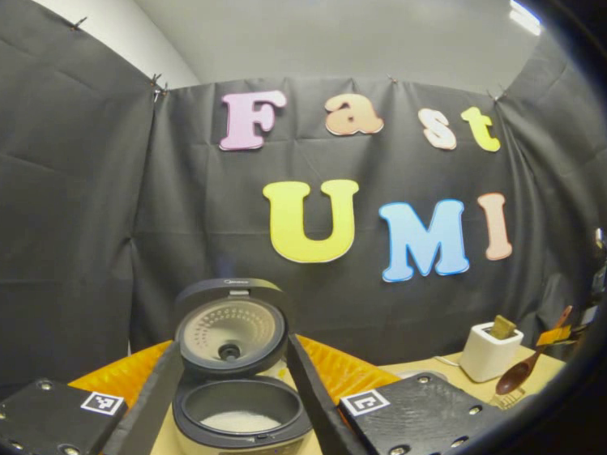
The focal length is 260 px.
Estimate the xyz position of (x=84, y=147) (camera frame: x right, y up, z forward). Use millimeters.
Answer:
(-777, 331, 646)

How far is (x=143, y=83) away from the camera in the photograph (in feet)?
3.288

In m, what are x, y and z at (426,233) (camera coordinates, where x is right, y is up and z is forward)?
(0.484, -0.033, 0.927)

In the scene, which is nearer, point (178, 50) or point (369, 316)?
point (369, 316)

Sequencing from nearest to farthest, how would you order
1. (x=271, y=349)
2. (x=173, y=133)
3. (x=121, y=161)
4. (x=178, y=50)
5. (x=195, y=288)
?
(x=195, y=288), (x=271, y=349), (x=121, y=161), (x=173, y=133), (x=178, y=50)

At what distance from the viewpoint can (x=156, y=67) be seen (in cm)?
168.5

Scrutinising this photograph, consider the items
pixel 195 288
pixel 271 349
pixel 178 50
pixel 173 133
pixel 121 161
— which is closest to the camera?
pixel 195 288

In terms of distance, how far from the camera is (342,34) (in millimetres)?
1933

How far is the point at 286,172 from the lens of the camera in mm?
996

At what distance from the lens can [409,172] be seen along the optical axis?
0.981 metres

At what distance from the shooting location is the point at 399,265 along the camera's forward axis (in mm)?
908

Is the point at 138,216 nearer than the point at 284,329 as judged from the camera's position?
No

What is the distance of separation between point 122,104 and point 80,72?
30.8 cm

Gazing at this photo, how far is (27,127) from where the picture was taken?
37.5 centimetres

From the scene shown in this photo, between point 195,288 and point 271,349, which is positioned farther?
point 271,349

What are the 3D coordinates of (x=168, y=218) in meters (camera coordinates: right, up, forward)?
(-0.527, 0.038, 0.920)

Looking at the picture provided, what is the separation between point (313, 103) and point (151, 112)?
0.871 m

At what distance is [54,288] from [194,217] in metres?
0.618

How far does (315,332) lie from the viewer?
87.3 cm

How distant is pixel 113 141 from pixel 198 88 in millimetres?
616

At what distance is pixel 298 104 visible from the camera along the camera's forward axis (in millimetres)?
1092

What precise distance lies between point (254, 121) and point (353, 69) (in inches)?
86.87

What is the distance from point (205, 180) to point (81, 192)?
506mm
